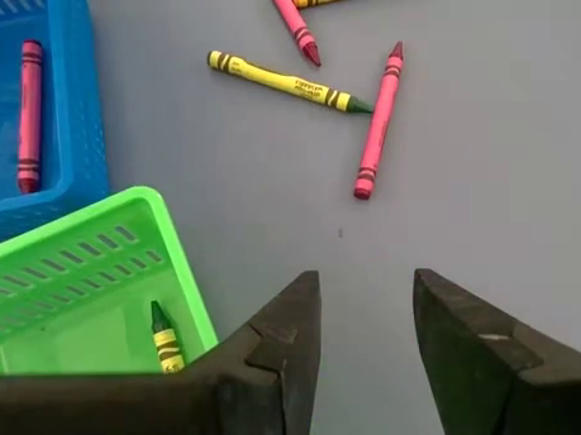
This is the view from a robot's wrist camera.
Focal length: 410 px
Packing a shelf left to right in the order shown in the photo, does the pink crayon at x=385, y=103 go in after or before the yellow-green crayon at x=224, y=62?
After

To put a marker next to the pink crayon at x=385, y=103 on the side farthest from the yellow-green crayon at x=224, y=62, should it go on the right or left of the pink crayon at x=385, y=103 in the photo?
Right

Which side should I shove the green tray at x=37, y=307 from, right or left, so it slides out of the frame across the more distant side edge?
Left

